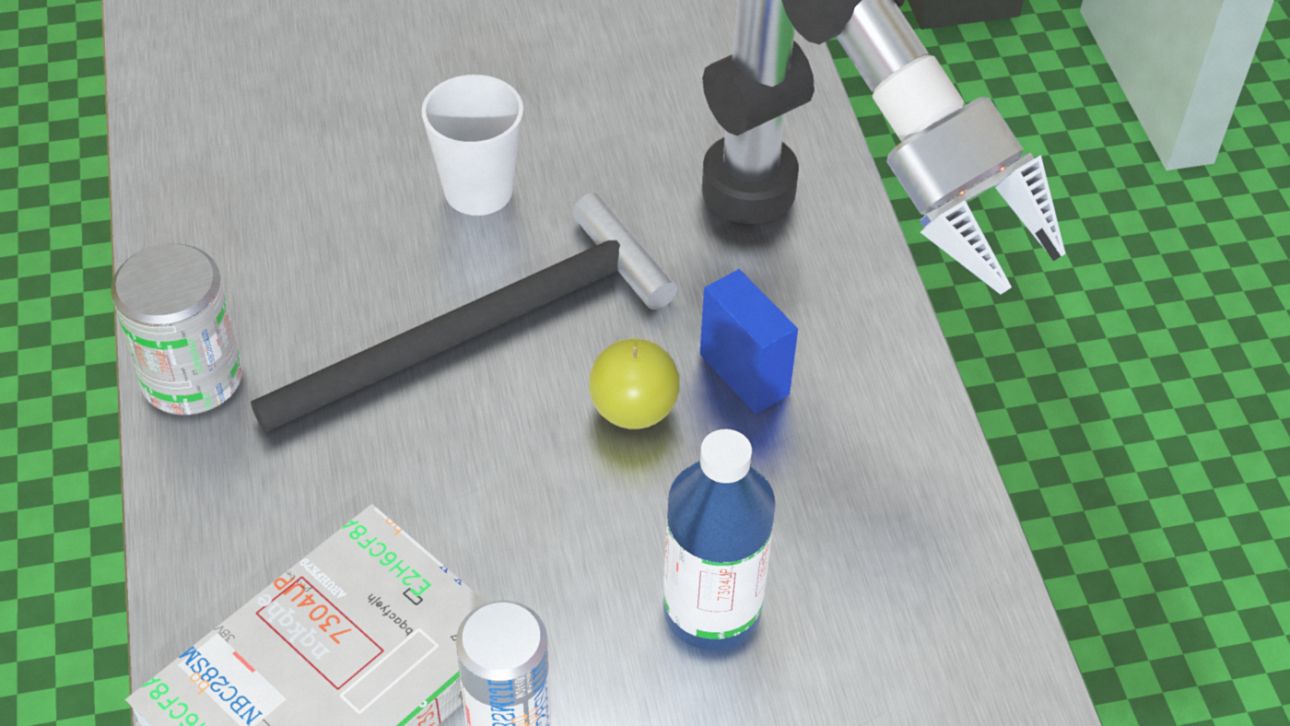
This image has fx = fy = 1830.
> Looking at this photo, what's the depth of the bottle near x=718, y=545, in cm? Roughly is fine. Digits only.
111
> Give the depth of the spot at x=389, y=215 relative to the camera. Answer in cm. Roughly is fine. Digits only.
145
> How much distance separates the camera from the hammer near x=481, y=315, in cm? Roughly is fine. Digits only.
136
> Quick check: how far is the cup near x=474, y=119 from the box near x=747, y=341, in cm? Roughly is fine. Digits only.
32
